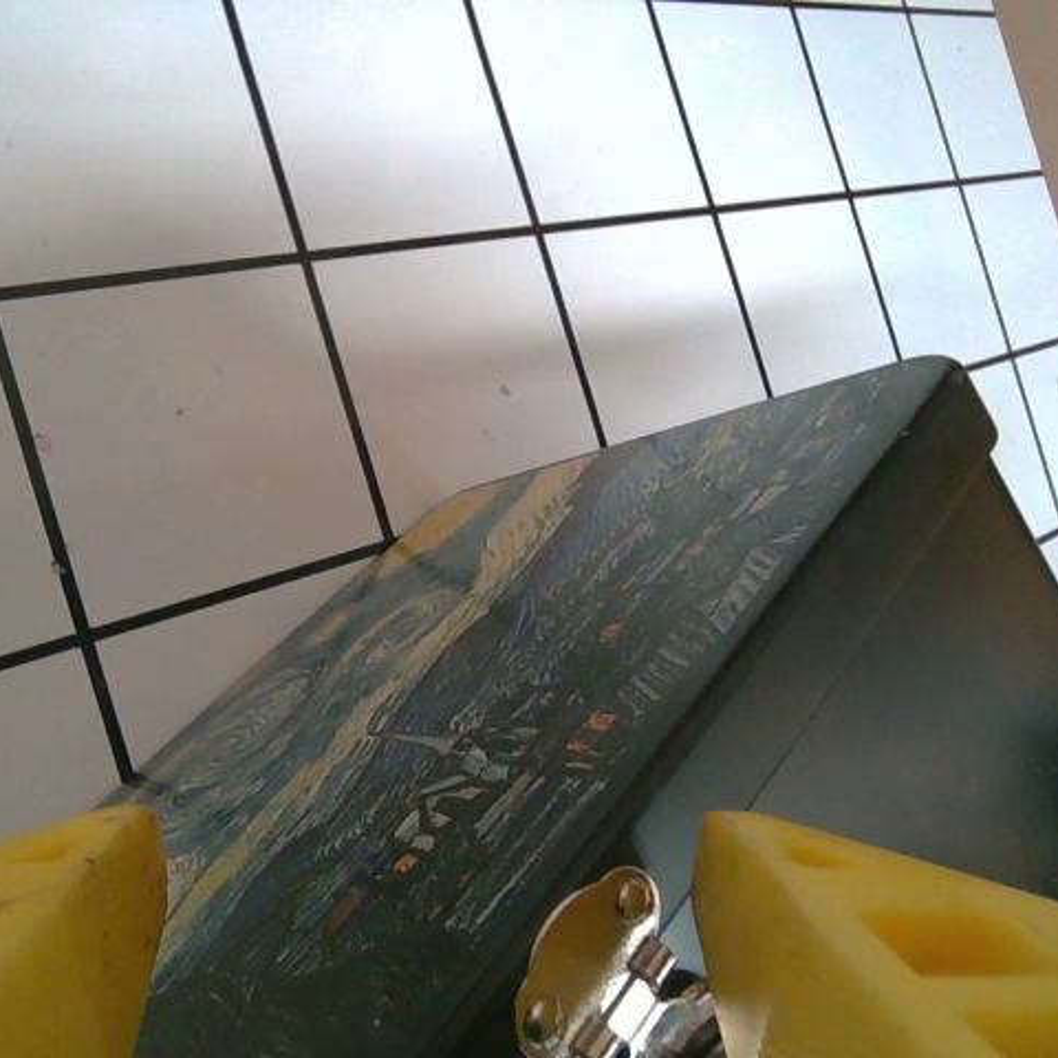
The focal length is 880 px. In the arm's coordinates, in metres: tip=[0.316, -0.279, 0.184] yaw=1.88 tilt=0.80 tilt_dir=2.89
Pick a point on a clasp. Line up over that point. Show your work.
Clasp: pixel (598, 997)
Where the gripper would land: (134, 761)
Offset right in the image ≈ 0.017 m
Offset up in the image ≈ -0.015 m
Image right, in the arm's axes = (cos(yaw), sin(yaw)) = (cos(1.88), sin(1.88)) = (-0.304, 0.953)
Image up, in the arm's axes = (-sin(yaw), cos(yaw)) = (-0.953, -0.304)
Move = offset right · image right + offset up · image up = 0.017 · (-0.304, 0.953) + (-0.015) · (-0.953, -0.304) = (0.009, 0.021) m
New position = tip + move = (0.316, -0.279) + (0.009, 0.021) = (0.325, -0.258) m
Distance to move = √(0.009² + 0.021²) = 0.023 m
Lined up before the move (within 0.02 m)? 0.023 ≥ 0.02, so no
